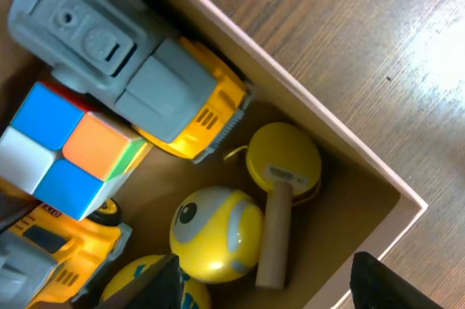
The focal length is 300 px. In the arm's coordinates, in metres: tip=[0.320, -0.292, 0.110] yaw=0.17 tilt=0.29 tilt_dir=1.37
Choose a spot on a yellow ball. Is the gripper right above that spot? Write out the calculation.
Yellow ball: pixel (217, 223)
Spot straight below the gripper: (252, 195)
Gap right in the picture: about -0.020 m
Gap up in the picture: about -0.010 m
Picture right, in the arm's axes = (cos(yaw), sin(yaw)) = (cos(0.17), sin(0.17)) = (0.986, 0.169)
Picture up, in the arm's axes = (-sin(yaw), cos(yaw)) = (-0.169, 0.986)
Move = gap right * picture right + gap up * picture up = -0.020 * (0.986, 0.169) + (-0.010) * (-0.169, 0.986) = (-0.018, -0.013) m
New position = tip + move = (0.320, -0.292) + (-0.018, -0.013) = (0.302, -0.305) m
Length of the move = sqrt((-0.018)^2 + (-0.013)^2) = 0.022 m
Lined up (within 0.02 m)? 0.022 >= 0.02, so no
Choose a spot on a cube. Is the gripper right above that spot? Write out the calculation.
Cube: pixel (20, 160)
Spot straight below the gripper: (252, 195)
Gap right in the picture: about -0.113 m
Gap up in the picture: about 0.026 m
Picture right, in the arm's axes = (cos(yaw), sin(yaw)) = (cos(0.17), sin(0.17)) = (0.986, 0.169)
Picture up, in the arm's axes = (-sin(yaw), cos(yaw)) = (-0.169, 0.986)
Move = gap right * picture right + gap up * picture up = -0.113 * (0.986, 0.169) + 0.026 * (-0.169, 0.986) = (-0.116, 0.007) m
New position = tip + move = (0.320, -0.292) + (-0.116, 0.007) = (0.204, -0.285) m
Length of the move = sqrt((-0.116)^2 + 0.007^2) = 0.116 m
Lined up (within 0.02 m)? 0.116 >= 0.02, so no
